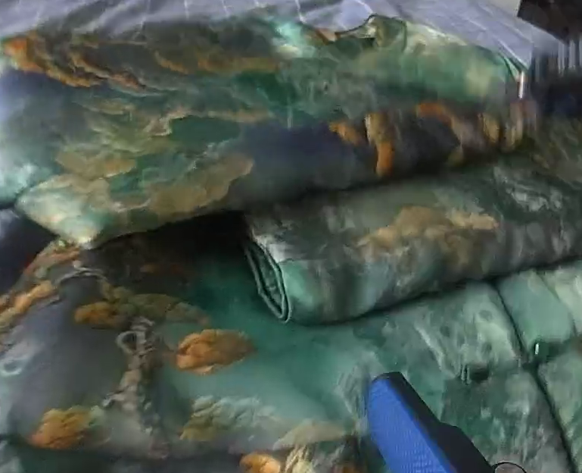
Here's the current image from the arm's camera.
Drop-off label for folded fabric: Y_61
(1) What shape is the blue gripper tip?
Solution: It is long and narrow with a rounded end.
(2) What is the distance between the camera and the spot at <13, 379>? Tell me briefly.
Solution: Approximately 12.6 centimeters.
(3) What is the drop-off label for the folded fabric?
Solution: The drop-off label for the folded fabric is Y_61.
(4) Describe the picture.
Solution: A blue gripper finger reaches toward folded and layered green fabric printed with orange and dark cloud-like or tree-like patterns.
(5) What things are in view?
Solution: Folded green patterned fabric, a pale grey-purple sheet behind it, a blue gripper tip and a dark object in the top right corner are in view.
